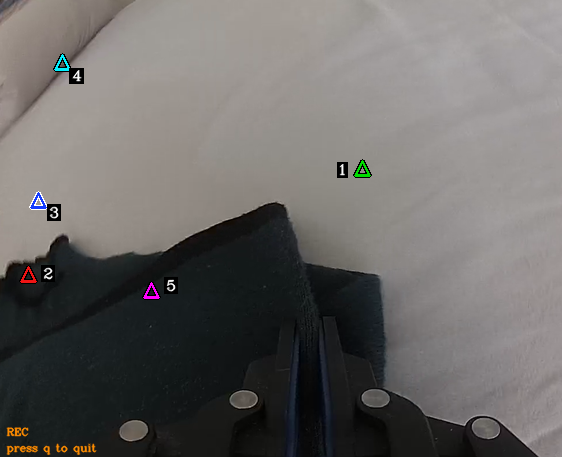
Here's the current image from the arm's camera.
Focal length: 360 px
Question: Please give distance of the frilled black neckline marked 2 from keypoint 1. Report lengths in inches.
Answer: 12.2

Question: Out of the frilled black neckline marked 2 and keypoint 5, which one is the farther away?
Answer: frilled black neckline marked 2

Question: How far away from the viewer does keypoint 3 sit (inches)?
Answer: 16.1

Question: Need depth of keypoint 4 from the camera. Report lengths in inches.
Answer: 37.0

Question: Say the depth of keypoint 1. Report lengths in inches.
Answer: 7.2

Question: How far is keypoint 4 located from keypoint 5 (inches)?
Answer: 45.8

